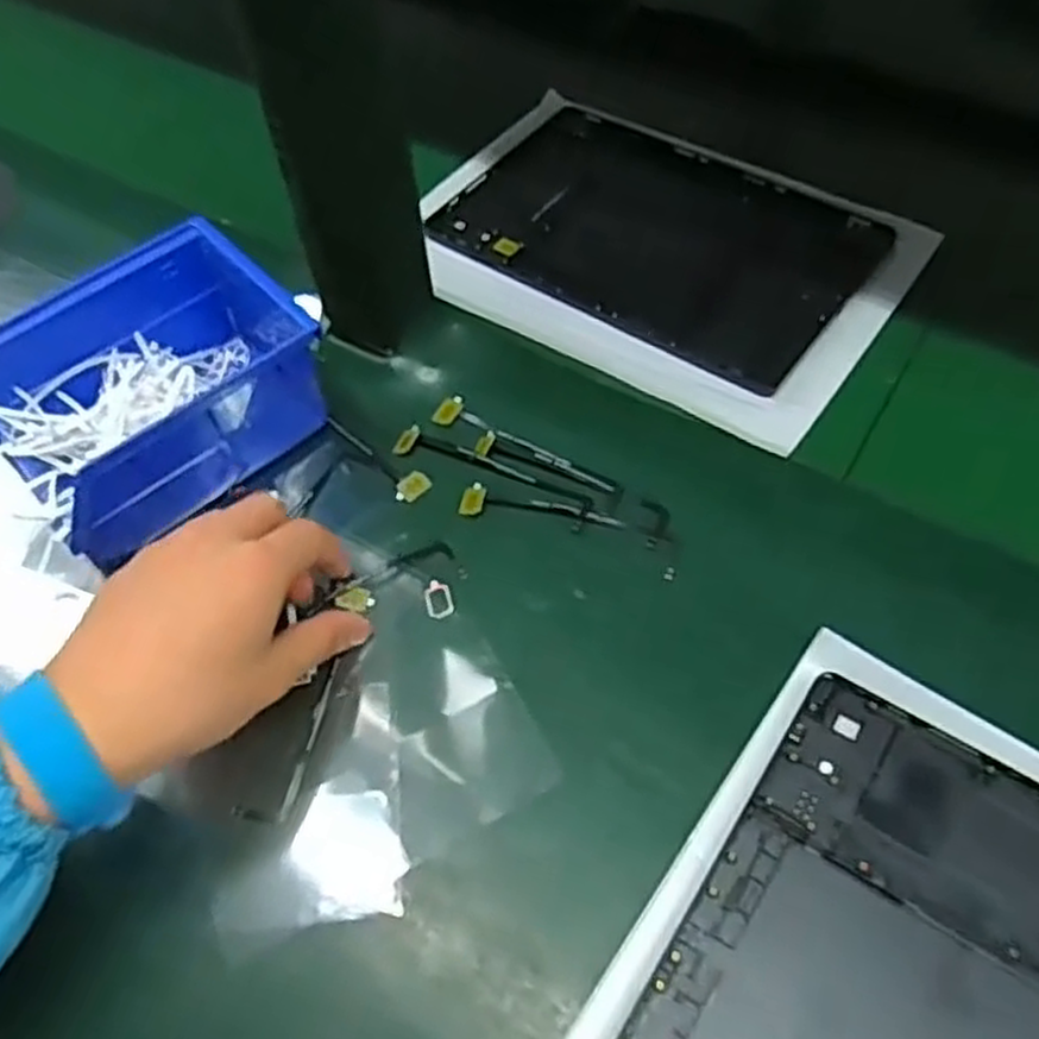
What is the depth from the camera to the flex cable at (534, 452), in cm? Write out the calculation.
Edge pixels: (438, 405), (616, 503)
Real span across the line of sight ≈ 9.9 cm
Apparent span = sqrt((616 - 438)^2 + (503 - 405)^2) = 203 px
Focal length ≈ 920 px
Distance from the camera = focal length * real span / apparent span = 920 * 9.9 / 203 = 44.9 cm
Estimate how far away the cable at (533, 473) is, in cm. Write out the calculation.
Edge pixels: (403, 430), (676, 574)
Real span across the line of sight ≈ 14.9 cm
Apparent span = sqrt((676 - 403)^2 + (574 - 430)^2) = 309 px
Distance from the camera = focal length * real span / apparent span = 920 * 14.9 / 309 = 44.4 cm
